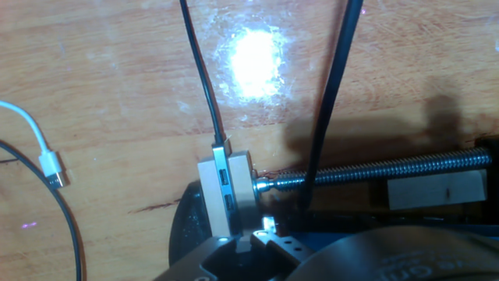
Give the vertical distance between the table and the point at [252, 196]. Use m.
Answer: 0.025 m
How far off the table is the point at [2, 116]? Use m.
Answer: 0.000 m
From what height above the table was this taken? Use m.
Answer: 0.286 m
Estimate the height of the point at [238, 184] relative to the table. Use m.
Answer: 0.025 m
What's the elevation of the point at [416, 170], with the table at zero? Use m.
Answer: 0.019 m
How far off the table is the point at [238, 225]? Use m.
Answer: 0.026 m
